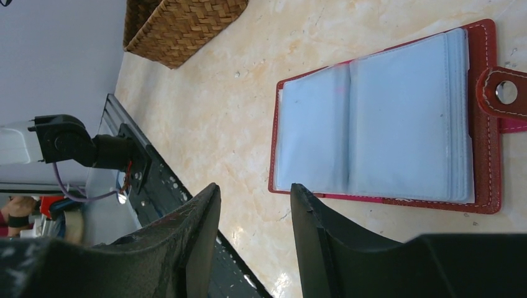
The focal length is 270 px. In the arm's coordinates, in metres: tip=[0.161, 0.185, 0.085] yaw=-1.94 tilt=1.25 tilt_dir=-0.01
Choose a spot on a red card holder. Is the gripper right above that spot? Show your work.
Red card holder: at (506, 116)
Spot straight below the gripper: (325, 193)
Error right in the image ~ 0.106 m
Error up in the image ~ 0.026 m
Image right, in the arm's axes = (cos(yaw), sin(yaw)) = (cos(-1.94), sin(-1.94)) = (-0.361, -0.933)
Image up, in the arm's axes = (-sin(yaw), cos(yaw)) = (0.933, -0.361)
Move = error right * image right + error up * image up = 0.106 * (-0.361, -0.933) + 0.026 * (0.933, -0.361) = (-0.014, -0.108) m
New position = tip + move = (0.161, 0.185) + (-0.014, -0.108) = (0.147, 0.077) m
Distance to move = sqrt((-0.014)**2 + (-0.108)**2) = 0.109 m
Lined up (within 0.02 m)? 0.109 >= 0.02, so no
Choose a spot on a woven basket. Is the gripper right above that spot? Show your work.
Woven basket: at (171, 26)
Spot straight below the gripper: (325, 193)
Error right in the image ~ -0.176 m
Error up in the image ~ 0.209 m
Image right, in the arm's axes = (cos(yaw), sin(yaw)) = (cos(-1.94), sin(-1.94)) = (-0.361, -0.933)
Image up, in the arm's axes = (-sin(yaw), cos(yaw)) = (0.933, -0.361)
Move = error right * image right + error up * image up = -0.176 * (-0.361, -0.933) + 0.209 * (0.933, -0.361) = (0.259, 0.089) m
New position = tip + move = (0.161, 0.185) + (0.259, 0.089) = (0.420, 0.274) m
Distance to move = sqrt(0.259**2 + 0.089**2) = 0.274 m
Lined up (within 0.02 m)? 0.274 >= 0.02, so no
